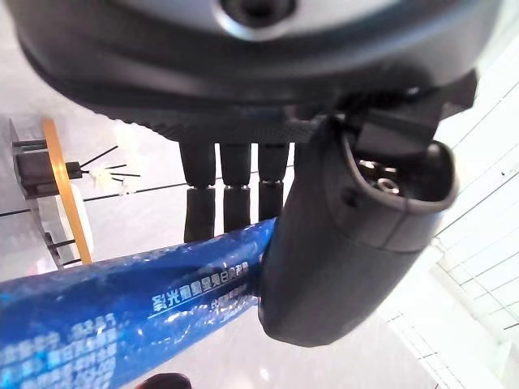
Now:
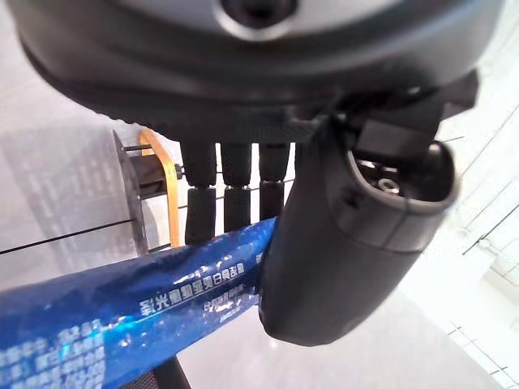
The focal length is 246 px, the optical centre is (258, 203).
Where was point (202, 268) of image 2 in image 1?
moved
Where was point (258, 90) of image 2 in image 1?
on the gripper
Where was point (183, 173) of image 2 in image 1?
moved
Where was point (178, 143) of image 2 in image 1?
moved
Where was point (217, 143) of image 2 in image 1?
on the gripper
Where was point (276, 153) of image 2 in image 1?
on the gripper
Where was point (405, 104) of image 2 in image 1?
on the gripper
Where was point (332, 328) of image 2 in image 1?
on the gripper
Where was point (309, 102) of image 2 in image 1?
on the gripper
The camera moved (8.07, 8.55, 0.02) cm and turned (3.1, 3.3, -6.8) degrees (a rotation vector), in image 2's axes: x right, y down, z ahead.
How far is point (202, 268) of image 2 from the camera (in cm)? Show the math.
In image 1: it moved, so can't triangulate
Estimated depth ≈ 7.0 cm
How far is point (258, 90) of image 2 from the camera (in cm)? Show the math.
In image 1: it moves with the camera, so can't triangulate
Estimated depth ≈ 4.8 cm
